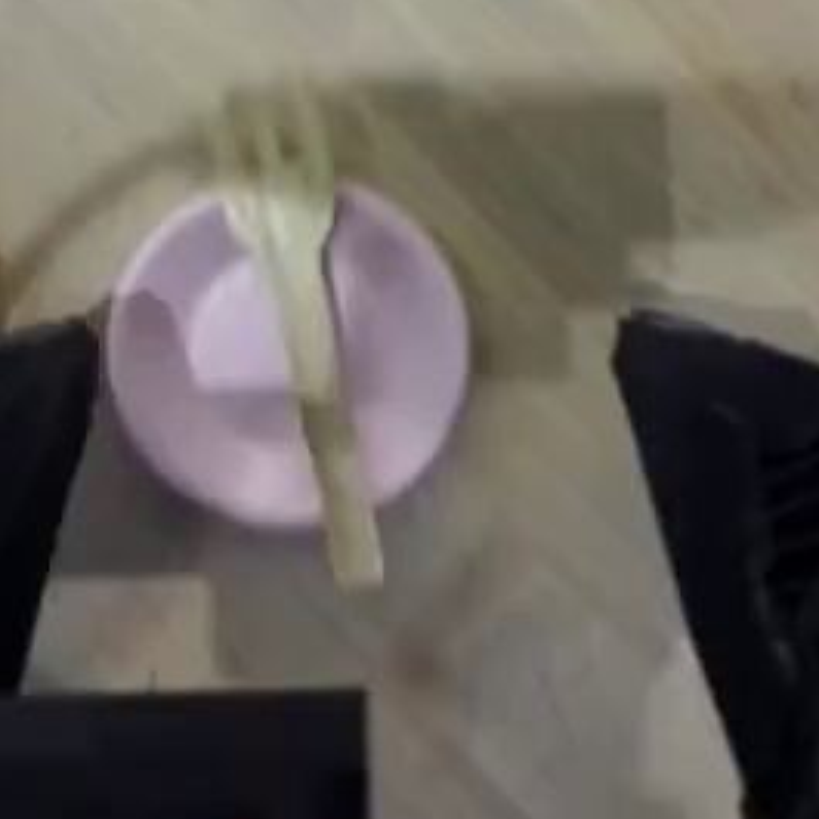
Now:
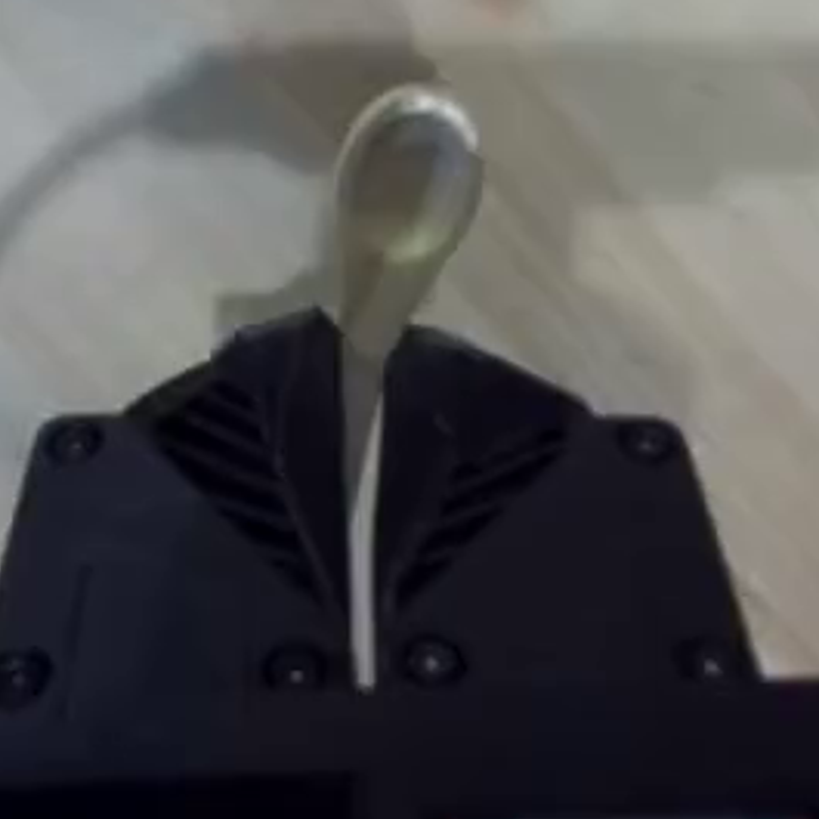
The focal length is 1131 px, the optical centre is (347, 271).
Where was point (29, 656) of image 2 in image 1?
on the gripper
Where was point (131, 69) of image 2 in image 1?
hidden
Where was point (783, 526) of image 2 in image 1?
out of view
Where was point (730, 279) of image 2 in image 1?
out of view
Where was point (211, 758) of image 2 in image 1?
on the gripper
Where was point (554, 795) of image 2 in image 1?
on the gripper
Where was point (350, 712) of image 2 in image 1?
on the gripper
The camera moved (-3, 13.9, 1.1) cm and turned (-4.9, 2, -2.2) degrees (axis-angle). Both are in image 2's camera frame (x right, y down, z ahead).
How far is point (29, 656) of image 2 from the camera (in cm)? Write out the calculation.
Match in image 1: it moves with the camera, so can't triangulate
Depth by eye ≈ 11.2 cm
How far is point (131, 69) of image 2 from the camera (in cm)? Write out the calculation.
Match in image 1: hidden, so can't triangulate
Depth by eye ≈ 26.3 cm
